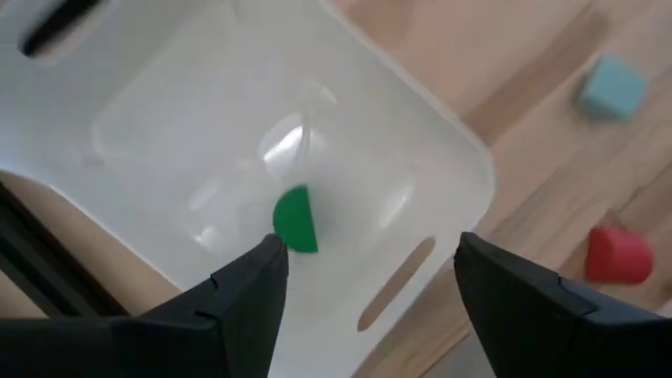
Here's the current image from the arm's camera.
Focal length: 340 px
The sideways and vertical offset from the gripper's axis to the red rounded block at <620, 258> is 17.5 cm right and 6.1 cm down.
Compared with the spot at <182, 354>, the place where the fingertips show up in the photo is higher.
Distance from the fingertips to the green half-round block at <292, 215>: 11.5 cm.
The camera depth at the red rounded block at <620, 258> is 22.2 cm.
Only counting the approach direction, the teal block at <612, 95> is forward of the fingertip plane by 13.7 cm.
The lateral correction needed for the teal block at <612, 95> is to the right.
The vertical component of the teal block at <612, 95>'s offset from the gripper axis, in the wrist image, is 4.0 cm up.
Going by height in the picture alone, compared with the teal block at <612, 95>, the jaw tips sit lower.
